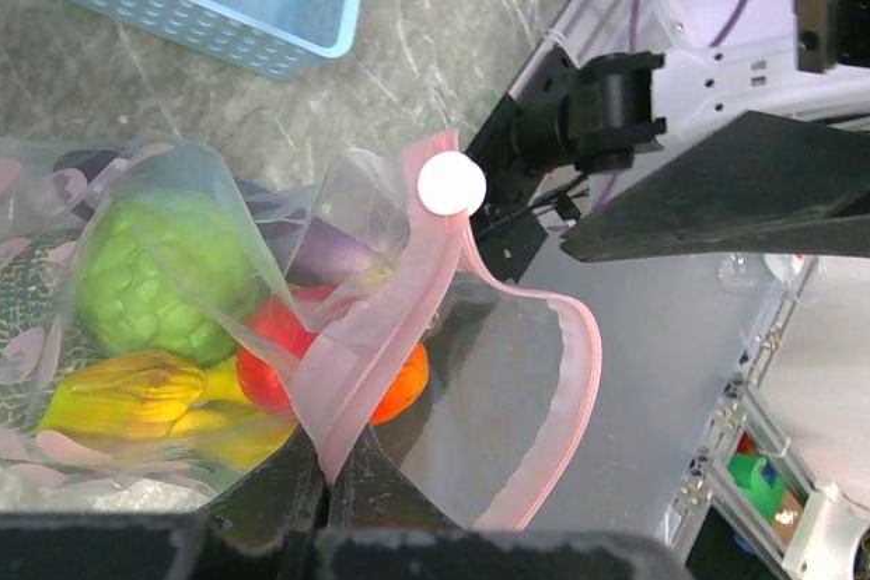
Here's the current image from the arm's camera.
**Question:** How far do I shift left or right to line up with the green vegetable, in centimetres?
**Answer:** left 6.6 cm

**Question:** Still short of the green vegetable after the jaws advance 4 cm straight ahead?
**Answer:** yep

